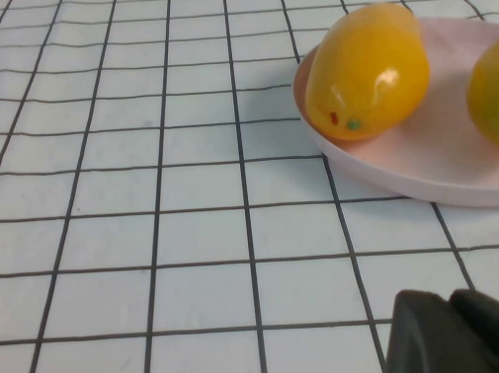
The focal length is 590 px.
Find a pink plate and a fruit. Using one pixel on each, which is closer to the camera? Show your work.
Pink plate: pixel (434, 157), depth ≈ 33.6 cm
Fruit: pixel (368, 78), depth ≈ 30.5 cm
Depths: 30.5 < 33.6
Closer to the camera: fruit
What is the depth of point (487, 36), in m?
0.41
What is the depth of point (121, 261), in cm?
29.9
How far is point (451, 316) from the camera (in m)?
0.10
